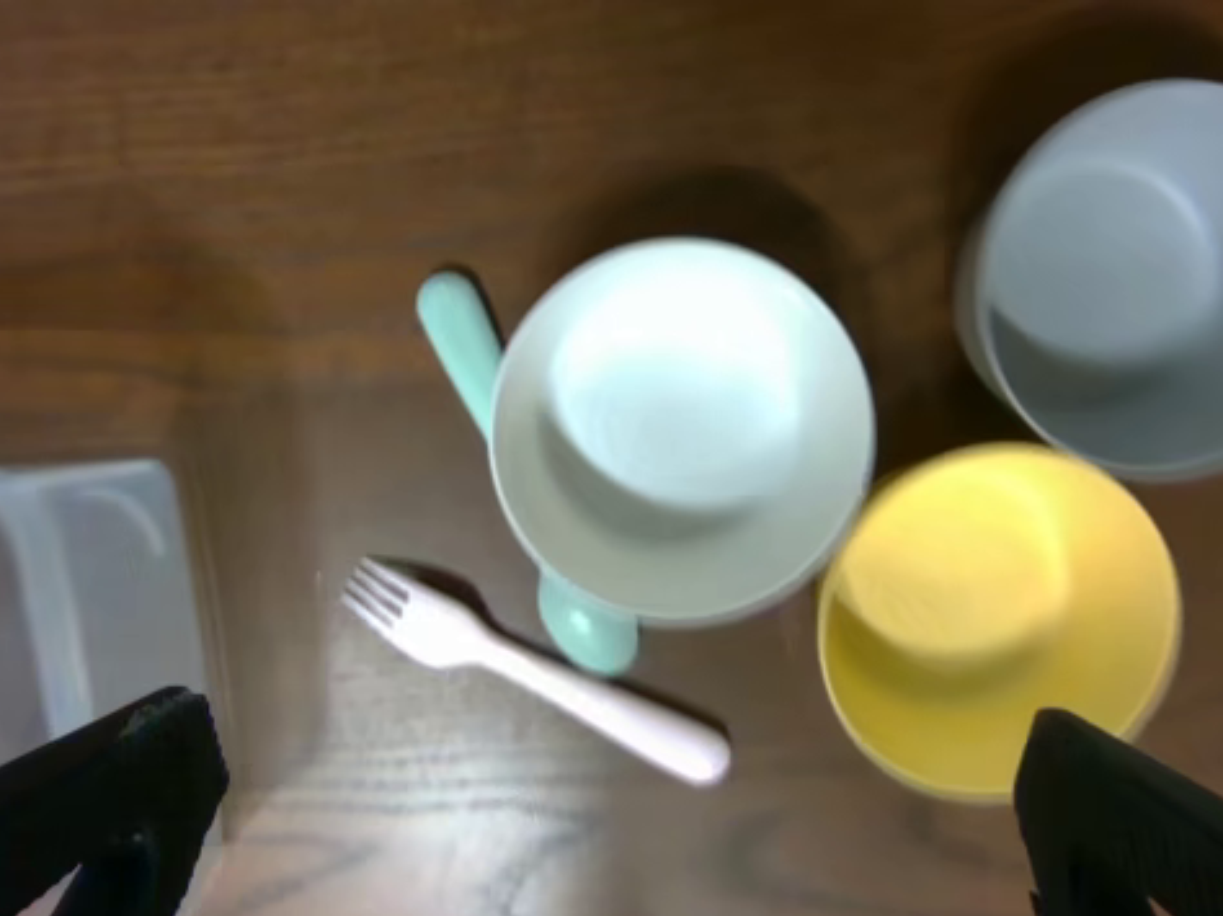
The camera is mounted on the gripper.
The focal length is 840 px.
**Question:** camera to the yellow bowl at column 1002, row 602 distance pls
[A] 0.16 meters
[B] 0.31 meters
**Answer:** B

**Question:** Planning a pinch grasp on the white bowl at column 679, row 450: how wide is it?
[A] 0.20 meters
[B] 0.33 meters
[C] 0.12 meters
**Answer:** C

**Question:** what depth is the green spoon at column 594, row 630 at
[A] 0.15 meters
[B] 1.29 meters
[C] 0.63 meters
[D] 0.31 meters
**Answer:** D

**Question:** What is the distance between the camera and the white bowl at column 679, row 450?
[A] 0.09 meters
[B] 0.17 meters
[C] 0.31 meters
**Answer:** C

